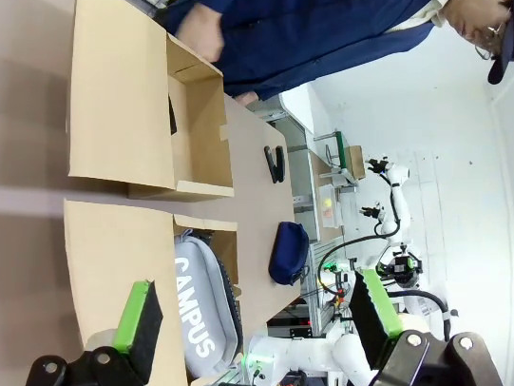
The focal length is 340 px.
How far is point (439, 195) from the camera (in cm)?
320.0
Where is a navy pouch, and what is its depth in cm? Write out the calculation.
Position in the image: (291, 247)
Endpoints: (272, 249), (305, 258)
Span in the image = √((305 − 272)² + (258 − 249)²) = 34 px
Real span ≈ 10.5 cm
Distance = focal length × real span / span in the image = 340 × 10.5 / 34 = 105.0 cm
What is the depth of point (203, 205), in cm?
67.7
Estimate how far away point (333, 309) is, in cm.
236.0
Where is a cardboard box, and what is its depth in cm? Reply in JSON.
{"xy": [120, 245], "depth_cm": 32.1}
